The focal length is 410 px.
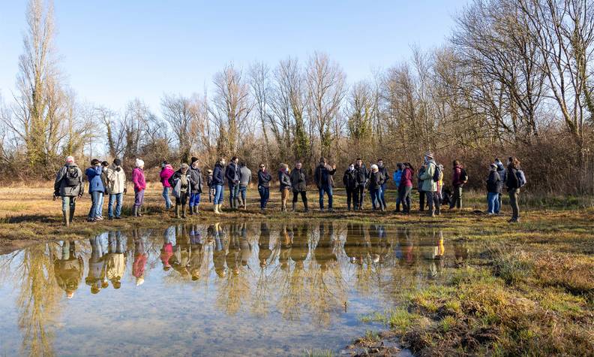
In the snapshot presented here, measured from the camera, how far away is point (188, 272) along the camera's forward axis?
21.0 ft

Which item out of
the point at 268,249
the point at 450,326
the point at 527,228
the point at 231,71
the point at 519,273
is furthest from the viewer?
the point at 231,71

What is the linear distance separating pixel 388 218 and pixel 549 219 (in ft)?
14.8

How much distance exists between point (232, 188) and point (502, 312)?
1096 cm

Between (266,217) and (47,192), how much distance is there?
1644cm

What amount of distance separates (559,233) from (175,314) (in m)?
8.73

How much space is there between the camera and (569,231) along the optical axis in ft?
31.3

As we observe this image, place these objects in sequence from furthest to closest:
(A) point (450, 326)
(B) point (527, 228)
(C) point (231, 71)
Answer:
(C) point (231, 71) > (B) point (527, 228) > (A) point (450, 326)

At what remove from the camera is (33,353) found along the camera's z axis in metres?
3.63

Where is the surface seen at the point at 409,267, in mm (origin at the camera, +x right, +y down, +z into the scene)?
(1831, 1436, 6660)

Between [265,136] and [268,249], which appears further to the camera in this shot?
[265,136]

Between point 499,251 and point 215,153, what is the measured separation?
106 ft

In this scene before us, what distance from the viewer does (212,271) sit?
6426 mm

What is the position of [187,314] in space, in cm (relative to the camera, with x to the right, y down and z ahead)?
(-122, 152, 459)

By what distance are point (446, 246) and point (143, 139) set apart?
48.7m

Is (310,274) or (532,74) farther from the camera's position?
(532,74)

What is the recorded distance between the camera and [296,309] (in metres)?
4.74

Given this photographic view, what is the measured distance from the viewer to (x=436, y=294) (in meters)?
5.09

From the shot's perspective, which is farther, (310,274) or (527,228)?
(527,228)

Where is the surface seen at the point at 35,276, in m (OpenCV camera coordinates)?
(-3.90, 1.46, 6.13)

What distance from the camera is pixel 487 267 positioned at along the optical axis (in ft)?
21.1

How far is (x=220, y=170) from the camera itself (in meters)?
13.6

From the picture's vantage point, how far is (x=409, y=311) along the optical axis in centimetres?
463
